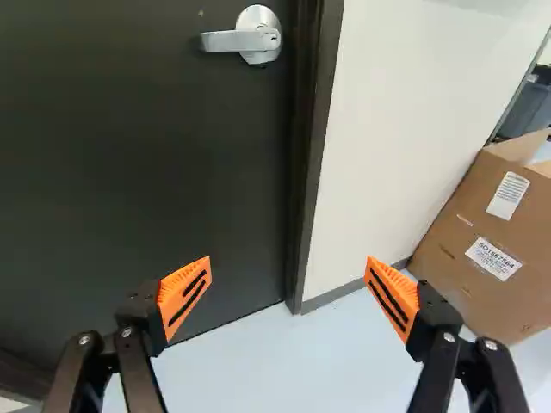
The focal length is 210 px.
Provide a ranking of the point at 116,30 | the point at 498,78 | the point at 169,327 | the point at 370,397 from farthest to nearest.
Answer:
the point at 370,397 > the point at 498,78 > the point at 116,30 > the point at 169,327

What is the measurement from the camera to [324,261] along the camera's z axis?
799mm

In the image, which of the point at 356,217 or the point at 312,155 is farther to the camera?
the point at 356,217

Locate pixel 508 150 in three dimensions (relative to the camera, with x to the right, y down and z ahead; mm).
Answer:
(824, -242, 720)

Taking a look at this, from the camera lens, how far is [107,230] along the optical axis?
0.49 meters

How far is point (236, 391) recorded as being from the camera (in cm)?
75.4

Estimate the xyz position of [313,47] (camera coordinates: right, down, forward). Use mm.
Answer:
(56, -298, 358)

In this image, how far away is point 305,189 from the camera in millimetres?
534

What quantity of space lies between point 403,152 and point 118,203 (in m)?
0.76

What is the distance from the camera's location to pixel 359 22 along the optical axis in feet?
1.20

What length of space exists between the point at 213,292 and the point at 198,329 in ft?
0.76

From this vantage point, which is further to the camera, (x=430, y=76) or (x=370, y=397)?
(x=370, y=397)

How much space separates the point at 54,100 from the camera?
13.03 inches

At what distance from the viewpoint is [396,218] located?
816 millimetres

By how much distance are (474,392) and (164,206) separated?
22.76 inches

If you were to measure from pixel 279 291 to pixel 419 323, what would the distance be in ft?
2.98

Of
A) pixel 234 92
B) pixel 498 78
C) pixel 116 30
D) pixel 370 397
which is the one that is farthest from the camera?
pixel 370 397

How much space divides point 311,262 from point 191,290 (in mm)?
652

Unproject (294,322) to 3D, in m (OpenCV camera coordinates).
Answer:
(0.058, 0.494, 0.953)

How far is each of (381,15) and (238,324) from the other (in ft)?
3.62

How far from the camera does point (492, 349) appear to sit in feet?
0.31

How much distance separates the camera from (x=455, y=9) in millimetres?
404

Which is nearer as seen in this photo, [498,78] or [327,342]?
[498,78]
